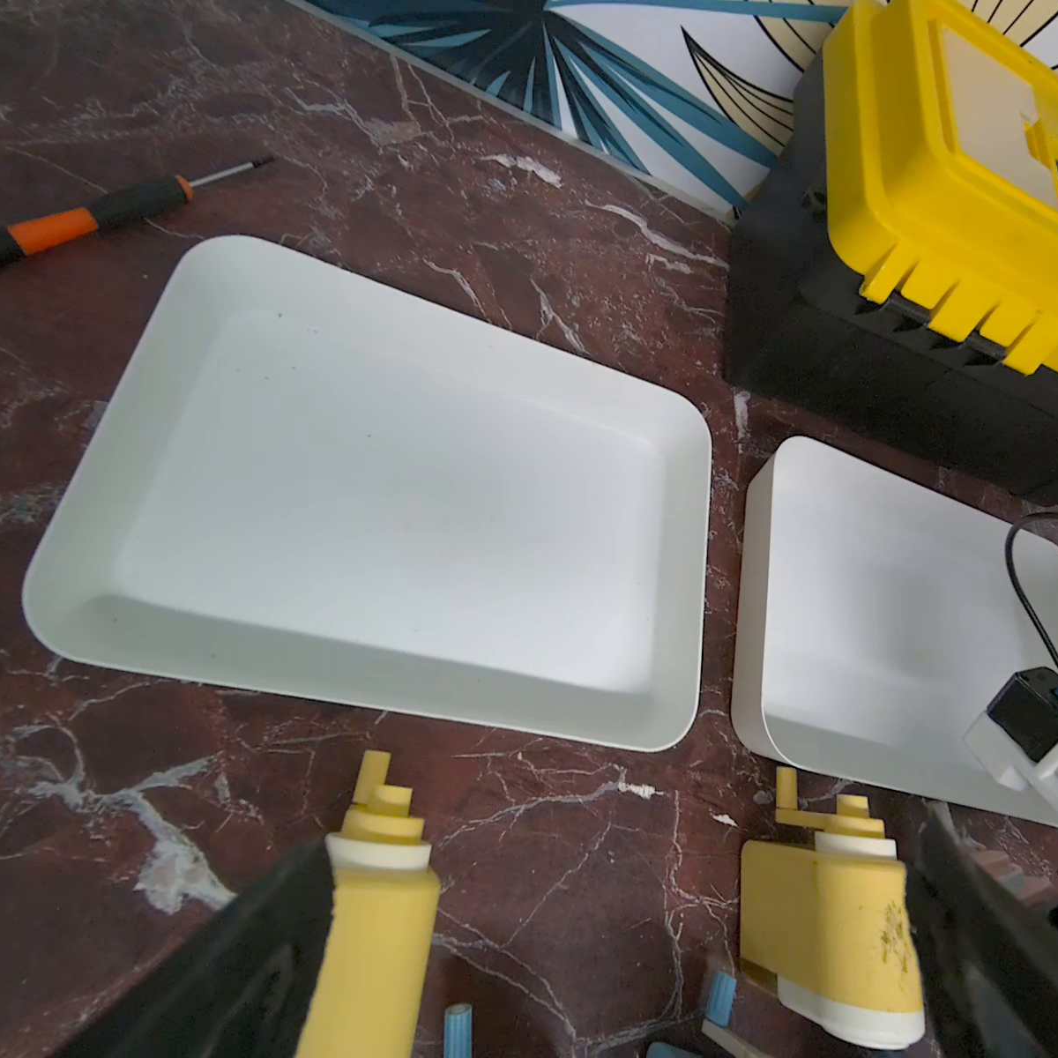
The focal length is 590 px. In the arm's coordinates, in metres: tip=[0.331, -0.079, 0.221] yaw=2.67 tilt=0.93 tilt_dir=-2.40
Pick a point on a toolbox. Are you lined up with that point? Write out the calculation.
Toolbox: pixel (1003, 292)
Going straight down, the gripper lands at: (426, 812)
Error right in the picture ~ 0.233 m
Error up in the picture ~ 0.227 m
Picture right, in the arm's axes = (cos(yaw), sin(yaw)) = (cos(2.67), sin(2.67)) = (-0.891, 0.454)
Picture up, in the arm's axes = (-sin(yaw), cos(yaw)) = (-0.454, -0.891)
Move = error right * picture right + error up * picture up = 0.233 * (-0.891, 0.454) + 0.227 * (-0.454, -0.891) = (-0.311, -0.096) m
Goal = tip + move = (0.331, -0.079) + (-0.311, -0.096) = (0.020, -0.175) m
Distance to move = sqrt((-0.311)**2 + (-0.096)**2) = 0.325 m
Lined up (within 0.02 m)? 0.325 >= 0.02, so no
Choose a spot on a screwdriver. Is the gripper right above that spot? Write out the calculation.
Screwdriver: pixel (145, 200)
Going straight down, the gripper lands at: (426, 812)
Error right in the picture ~ -0.166 m
Error up in the picture ~ 0.262 m
Picture right, in the arm's axes = (cos(yaw), sin(yaw)) = (cos(2.67), sin(2.67)) = (-0.891, 0.454)
Picture up, in the arm's axes = (-sin(yaw), cos(yaw)) = (-0.454, -0.891)
Move = error right * picture right + error up * picture up = -0.166 * (-0.891, 0.454) + 0.262 * (-0.454, -0.891) = (0.029, -0.309) m
Goal = tip + move = (0.331, -0.079) + (0.029, -0.309) = (0.360, -0.388) m
Distance to move = sqrt(0.029**2 + (-0.309)**2) = 0.310 m
Lined up (within 0.02 m)? 0.310 >= 0.02, so no
